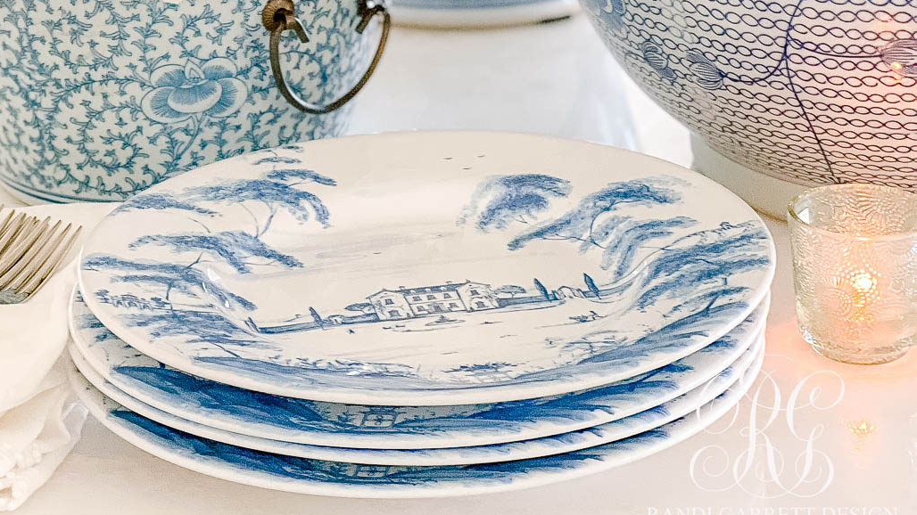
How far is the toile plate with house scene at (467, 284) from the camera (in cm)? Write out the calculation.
Edges: (79, 267), (773, 267)
Real span ≈ 25.5 cm
Span in pixels = 773 − 79 = 694 px
Focal length ≈ 3890 px
Distance from the camera = focal length × real span / span in pixels = 3890 × 25.5 / 694 = 142.9 cm
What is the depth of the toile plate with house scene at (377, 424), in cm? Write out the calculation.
Edges: (77, 367), (742, 372)
Real span ≈ 23.1 cm
Span in pixels = √((742 − 77)² + (372 − 367)²) = 665 px
Distance from the camera = focal length × real span / span in pixels = 3890 × 23.1 / 665 = 135.1 cm
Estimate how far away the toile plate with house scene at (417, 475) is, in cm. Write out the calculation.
Edges: (81, 401), (753, 384)
Real span ≈ 23.2 cm
Span in pixels = √((753 − 81)² + (401 − 384)²) = 672 px
Distance from the camera = focal length × real span / span in pixels = 3890 × 23.2 / 672 = 134.3 cm
